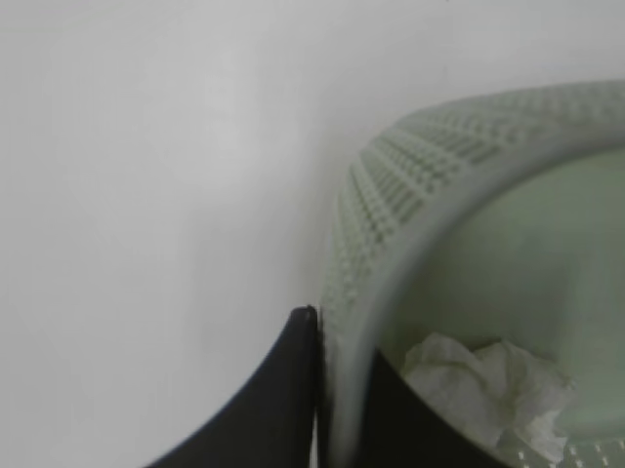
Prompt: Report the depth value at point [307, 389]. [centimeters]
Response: 8.7

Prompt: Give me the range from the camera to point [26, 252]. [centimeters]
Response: 19.2

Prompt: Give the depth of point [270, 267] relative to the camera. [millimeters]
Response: 194

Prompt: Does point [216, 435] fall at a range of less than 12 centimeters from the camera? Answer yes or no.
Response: yes

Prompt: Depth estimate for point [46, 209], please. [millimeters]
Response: 188

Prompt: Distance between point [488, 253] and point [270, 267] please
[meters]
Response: 0.084

